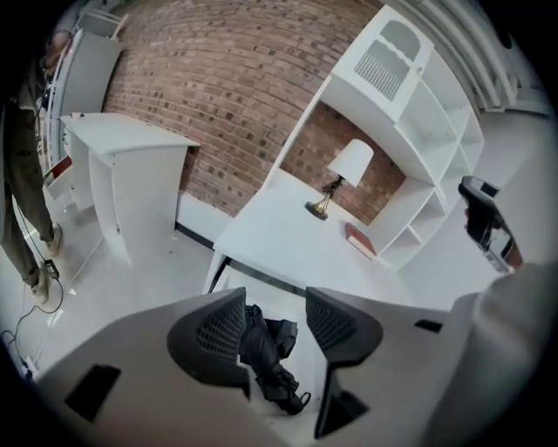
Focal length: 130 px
What distance is the surface at <202, 175> from the camera at, in centimetres?
80.5
In the actual world, the surface at <396, 188> is how far from the surface at <275, 264>, in centimetres?
99.1
I wonder if the surface at <354, 189> is further away from the camera than the surface at <275, 264>. (Y/N)
Y
Guess how far the surface at <396, 188> is from the lens. Answer in centimetres.
72.1
Camera-to-surface at <373, 120> range, in centimetres?
40.1
is the surface at <165, 294> closer than 50 cm to the camera
(Y/N)
N
How far is it from the surface at <202, 175> over to the surface at <354, 189>, in centimetres?
101.5
Say whether the surface at <257, 140> is located less than 30 cm from the camera that shot this. (Y/N)
N
